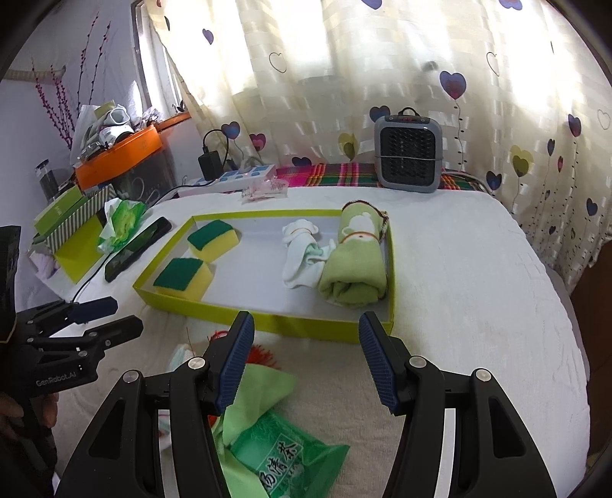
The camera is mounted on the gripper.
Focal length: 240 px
Of the shallow lime-green box near (268, 318) and the spot at pixel (124, 193), which has the smaller depth?
(a) the spot at pixel (124, 193) (b) the shallow lime-green box near (268, 318)
Answer: b
Depth estimate for the spot at pixel (400, 331), please.
(a) 7.1 inches (b) 12.5 inches
Answer: a
What margin of depth does the spot at pixel (387, 277) have over the spot at pixel (306, 391)?
(a) 1.8 inches (b) 1.0 inches
Answer: a
